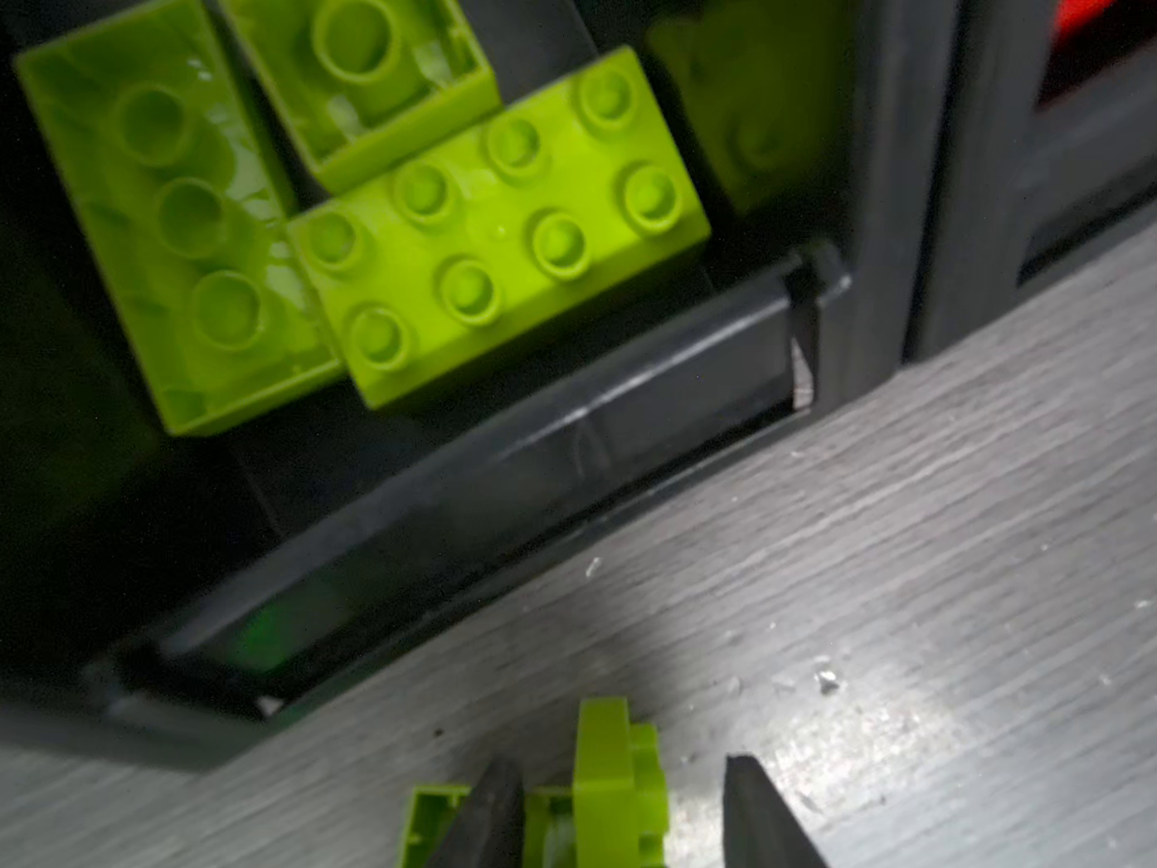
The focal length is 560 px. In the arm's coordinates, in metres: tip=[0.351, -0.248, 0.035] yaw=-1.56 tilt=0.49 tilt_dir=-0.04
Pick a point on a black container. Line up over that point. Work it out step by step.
Black container: pixel (1092, 129)
Spot straight below the gripper: (613, 793)
Gap right in the image ≈ 0.054 m
Gap up in the image ≈ 0.086 m
Image right, in the arm's axes = (cos(yaw), sin(yaw)) = (cos(-1.56), sin(-1.56)) = (0.011, -1.000)
Image up, in the arm's axes = (-sin(yaw), cos(yaw)) = (1.000, 0.011)
Move = gap right × image right + gap up × image up = 0.054 × (0.011, -1.000) + 0.086 × (1.000, 0.011) = (0.087, -0.053) m
New position = tip + move = (0.351, -0.248) + (0.087, -0.053) = (0.438, -0.301) m
Length of the move = √(0.087² + (-0.053)²) = 0.102 m
Already lined up (within 0.02 m)? 0.102 ≥ 0.02, so no
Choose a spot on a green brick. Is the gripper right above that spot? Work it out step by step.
Green brick: pixel (379, 80)
Spot straight below the gripper: (613, 793)
Gap right in the image ≈ -0.037 m
Gap up in the image ≈ 0.108 m
Image right, in the arm's axes = (cos(yaw), sin(yaw)) = (cos(-1.56), sin(-1.56)) = (0.011, -1.000)
Image up, in the arm's axes = (-sin(yaw), cos(yaw)) = (1.000, 0.011)
Move = gap right × image right + gap up × image up = -0.037 × (0.011, -1.000) + 0.108 × (1.000, 0.011) = (0.108, 0.038) m
New position = tip + move = (0.351, -0.248) + (0.108, 0.038) = (0.459, -0.210) m
Length of the move = √(0.108² + 0.038²) = 0.114 m
Lined up (within 0.02 m)? 0.114 ≥ 0.02, so no
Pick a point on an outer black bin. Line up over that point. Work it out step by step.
Outer black bin: pixel (80, 582)
Spot straight below the gripper: (613, 793)
Gap right in the image ≈ -0.069 m
Gap up in the image ≈ 0.038 m
Image right, in the arm's axes = (cos(yaw), sin(yaw)) = (cos(-1.56), sin(-1.56)) = (0.011, -1.000)
Image up, in the arm's axes = (-sin(yaw), cos(yaw)) = (1.000, 0.011)
Move = gap right × image right + gap up × image up = -0.069 × (0.011, -1.000) + 0.038 × (1.000, 0.011) = (0.037, 0.069) m
New position = tip + move = (0.351, -0.248) + (0.037, 0.069) = (0.388, -0.179) m
Length of the move = √(0.037² + 0.069²) = 0.078 m
Already lined up (within 0.02 m)? 0.078 ≥ 0.02, so no
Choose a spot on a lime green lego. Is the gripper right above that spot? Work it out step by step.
Lime green lego: pixel (169, 171)
Spot straight below the gripper: (613, 793)
Gap right in the image ≈ -0.077 m
Gap up in the image ≈ 0.100 m
Image right, in the arm's axes = (cos(yaw), sin(yaw)) = (cos(-1.56), sin(-1.56)) = (0.011, -1.000)
Image up, in the arm's axes = (-sin(yaw), cos(yaw)) = (1.000, 0.011)
Move = gap right × image right + gap up × image up = -0.077 × (0.011, -1.000) + 0.100 × (1.000, 0.011) = (0.099, 0.078) m
New position = tip + move = (0.351, -0.248) + (0.099, 0.078) = (0.450, -0.170) m
Length of the move = √(0.099² + 0.078²) = 0.126 m
Lined up (within 0.02 m)? 0.126 ≥ 0.02, so no
